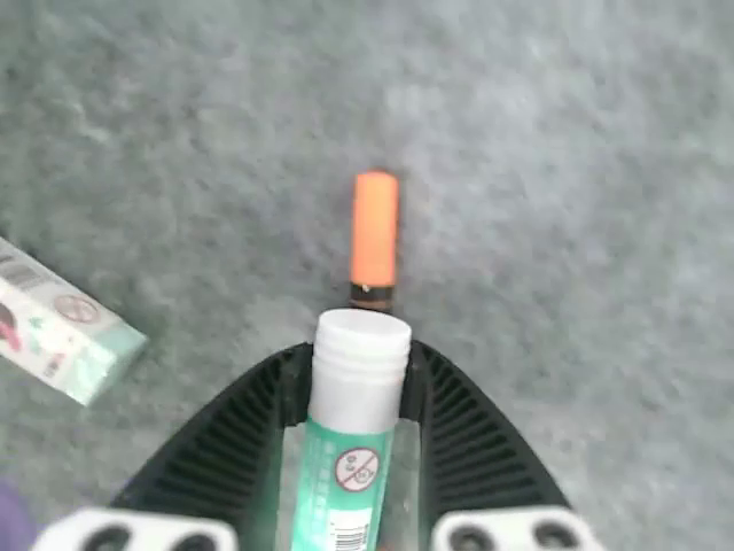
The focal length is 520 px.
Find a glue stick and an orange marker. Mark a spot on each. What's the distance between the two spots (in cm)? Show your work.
Glue stick: pixel (360, 344), depth ≈ 11.1 cm
Orange marker: pixel (375, 188), depth ≈ 12.3 cm
Offset across the image ≈ 3.6 cm
Depth offset = 12.3 - 11.1 = 1.2 cm
Straight-line distance = sqrt(offset across the image^2 + depth offset^2) = sqrt(3.6^2 + 1.2^2) = 3.8 cm
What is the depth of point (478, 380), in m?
0.138
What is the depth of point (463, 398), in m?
0.109
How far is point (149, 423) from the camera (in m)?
0.141
